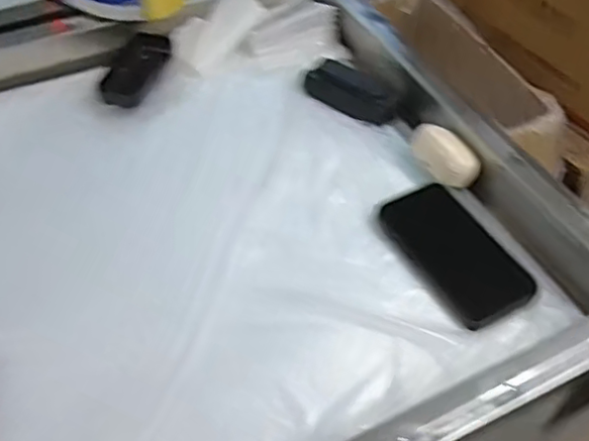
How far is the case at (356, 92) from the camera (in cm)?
66.0
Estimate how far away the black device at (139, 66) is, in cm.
66.8
